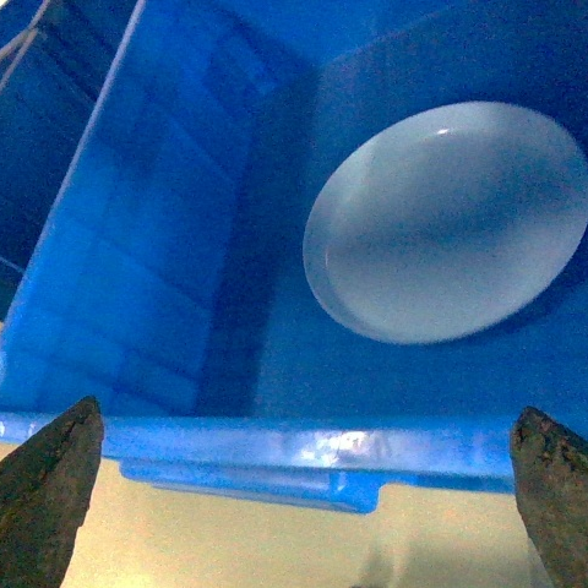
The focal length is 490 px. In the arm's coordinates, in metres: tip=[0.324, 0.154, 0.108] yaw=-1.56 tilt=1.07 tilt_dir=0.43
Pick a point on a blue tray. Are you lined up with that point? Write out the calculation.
Blue tray: pixel (350, 380)
Where the gripper would land, going straight down: (401, 443)
Offset right in the image ~ -0.096 m
Offset up in the image ~ 0.067 m
Image right, in the arm's axes = (cos(yaw), sin(yaw)) = (cos(-1.56), sin(-1.56)) = (0.011, -1.000)
Image up, in the arm's axes = (-sin(yaw), cos(yaw)) = (1.000, 0.011)
Move = offset right * image right + offset up * image up = -0.096 * (0.011, -1.000) + 0.067 * (1.000, 0.011) = (0.066, 0.097) m
Goal = tip + move = (0.324, 0.154) + (0.066, 0.097) = (0.390, 0.251) m
Length of the move = sqrt(0.066**2 + 0.097**2) = 0.117 m
Lined up (within 0.02 m)? 0.117 >= 0.02, so no
